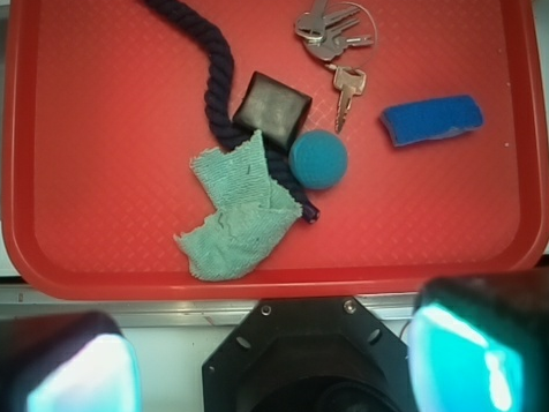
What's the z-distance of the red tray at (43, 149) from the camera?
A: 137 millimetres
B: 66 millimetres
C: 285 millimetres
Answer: C: 285 millimetres
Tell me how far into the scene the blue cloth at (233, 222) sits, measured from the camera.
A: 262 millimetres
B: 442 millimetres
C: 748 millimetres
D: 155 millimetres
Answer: A: 262 millimetres
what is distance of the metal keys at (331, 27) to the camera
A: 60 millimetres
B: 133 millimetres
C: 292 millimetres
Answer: C: 292 millimetres
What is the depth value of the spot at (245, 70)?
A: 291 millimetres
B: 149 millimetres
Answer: A: 291 millimetres
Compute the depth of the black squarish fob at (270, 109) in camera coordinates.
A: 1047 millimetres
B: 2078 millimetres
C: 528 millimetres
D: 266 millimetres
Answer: D: 266 millimetres
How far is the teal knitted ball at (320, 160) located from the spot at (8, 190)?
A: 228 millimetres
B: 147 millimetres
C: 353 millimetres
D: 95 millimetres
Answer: A: 228 millimetres
